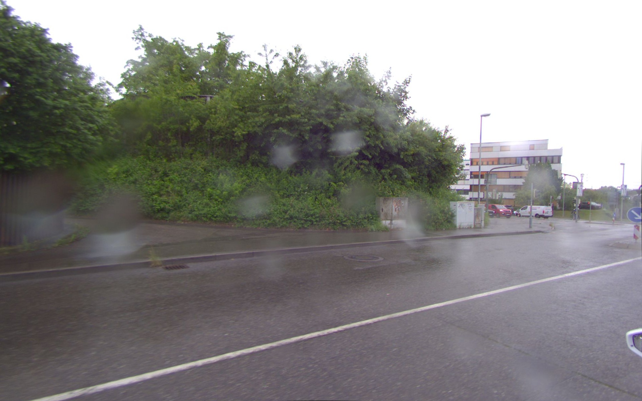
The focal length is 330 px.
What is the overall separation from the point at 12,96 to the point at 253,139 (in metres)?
11.5

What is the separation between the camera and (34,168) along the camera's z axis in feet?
26.8

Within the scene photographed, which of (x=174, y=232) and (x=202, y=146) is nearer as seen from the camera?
(x=174, y=232)

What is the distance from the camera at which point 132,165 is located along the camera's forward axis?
15788 millimetres

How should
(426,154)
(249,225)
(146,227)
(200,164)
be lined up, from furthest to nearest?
(426,154), (200,164), (249,225), (146,227)

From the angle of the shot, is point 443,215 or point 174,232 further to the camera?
point 443,215

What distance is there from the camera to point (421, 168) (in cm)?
2265

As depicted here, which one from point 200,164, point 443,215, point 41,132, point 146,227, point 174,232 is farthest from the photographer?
point 443,215

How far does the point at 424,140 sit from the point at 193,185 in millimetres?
15176

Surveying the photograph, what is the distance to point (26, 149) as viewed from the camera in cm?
756

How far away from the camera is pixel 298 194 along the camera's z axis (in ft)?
50.4

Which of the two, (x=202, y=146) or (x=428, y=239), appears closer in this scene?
(x=428, y=239)

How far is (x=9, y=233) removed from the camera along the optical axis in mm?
7852

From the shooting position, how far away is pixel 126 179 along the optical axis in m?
15.1

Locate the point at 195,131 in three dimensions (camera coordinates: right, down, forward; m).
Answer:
(-6.87, -3.71, 17.67)

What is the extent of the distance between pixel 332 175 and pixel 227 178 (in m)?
5.15

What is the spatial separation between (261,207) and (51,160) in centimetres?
754

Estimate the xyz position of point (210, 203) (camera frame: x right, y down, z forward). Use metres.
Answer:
(-4.80, 0.00, 14.01)

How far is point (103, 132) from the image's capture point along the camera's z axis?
9.52 m

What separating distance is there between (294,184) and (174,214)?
5.50m

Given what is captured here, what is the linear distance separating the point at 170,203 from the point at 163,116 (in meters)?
5.01

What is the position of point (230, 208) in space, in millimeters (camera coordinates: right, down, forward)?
(-3939, 212, 13986)

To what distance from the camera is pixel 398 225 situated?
17.3m
